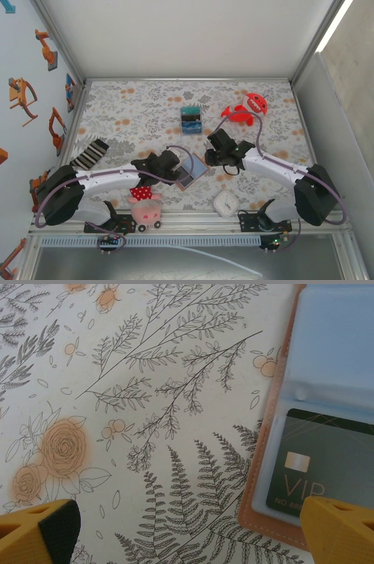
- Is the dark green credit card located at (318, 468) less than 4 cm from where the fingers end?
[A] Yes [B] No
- [B] No
